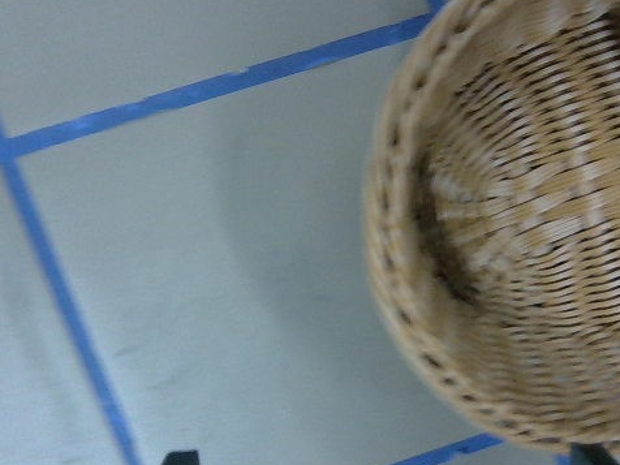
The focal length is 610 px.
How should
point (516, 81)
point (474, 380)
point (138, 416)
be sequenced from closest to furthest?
point (474, 380), point (516, 81), point (138, 416)

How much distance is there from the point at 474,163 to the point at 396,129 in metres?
0.070

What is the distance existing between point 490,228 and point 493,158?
0.122 feet

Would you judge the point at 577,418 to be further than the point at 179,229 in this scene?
No

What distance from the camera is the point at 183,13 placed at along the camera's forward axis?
306 millimetres

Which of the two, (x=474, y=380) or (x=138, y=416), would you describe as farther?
(x=138, y=416)

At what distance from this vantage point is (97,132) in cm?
31.4

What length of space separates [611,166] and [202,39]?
222 millimetres

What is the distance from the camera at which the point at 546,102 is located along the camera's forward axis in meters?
0.308

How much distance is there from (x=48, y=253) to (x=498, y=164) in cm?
24.0

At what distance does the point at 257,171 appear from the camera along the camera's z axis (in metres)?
0.319

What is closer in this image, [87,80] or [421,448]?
[87,80]

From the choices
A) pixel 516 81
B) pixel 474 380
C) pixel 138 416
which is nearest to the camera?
pixel 474 380

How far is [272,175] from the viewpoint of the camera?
320 millimetres

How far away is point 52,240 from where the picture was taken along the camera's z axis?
323mm

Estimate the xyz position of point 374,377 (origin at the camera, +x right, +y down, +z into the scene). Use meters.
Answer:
(0.036, 0.082, 0.340)

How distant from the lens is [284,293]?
0.330 metres

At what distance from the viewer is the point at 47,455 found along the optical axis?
1.124 ft

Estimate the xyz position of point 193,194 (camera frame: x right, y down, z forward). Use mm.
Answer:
(-61, -20, 320)

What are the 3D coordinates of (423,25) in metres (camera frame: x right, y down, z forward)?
(0.058, -0.106, 0.309)

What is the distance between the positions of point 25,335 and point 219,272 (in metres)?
0.109

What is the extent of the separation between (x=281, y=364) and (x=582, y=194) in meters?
0.187

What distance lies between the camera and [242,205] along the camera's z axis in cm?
32.2
